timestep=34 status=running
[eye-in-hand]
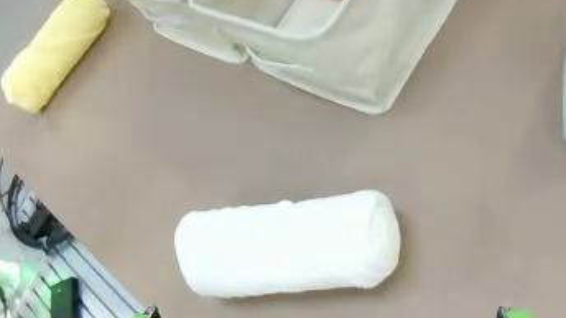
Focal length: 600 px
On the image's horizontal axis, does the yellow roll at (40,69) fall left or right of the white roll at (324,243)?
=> left
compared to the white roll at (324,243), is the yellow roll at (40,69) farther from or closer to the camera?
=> farther
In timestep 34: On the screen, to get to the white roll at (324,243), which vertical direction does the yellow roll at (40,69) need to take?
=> down
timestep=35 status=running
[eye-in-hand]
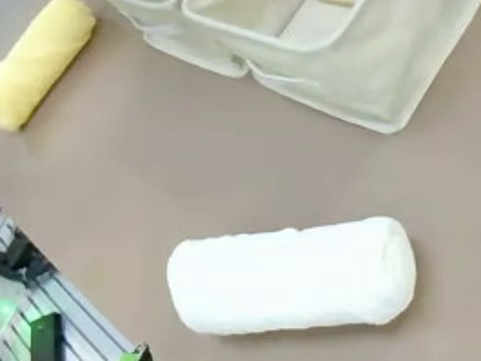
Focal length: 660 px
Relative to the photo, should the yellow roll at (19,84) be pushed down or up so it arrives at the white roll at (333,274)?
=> down
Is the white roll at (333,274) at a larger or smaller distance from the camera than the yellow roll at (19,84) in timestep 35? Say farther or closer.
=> closer
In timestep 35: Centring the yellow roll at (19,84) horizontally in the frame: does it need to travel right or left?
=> right
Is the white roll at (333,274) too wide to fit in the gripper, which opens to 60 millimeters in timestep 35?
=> yes
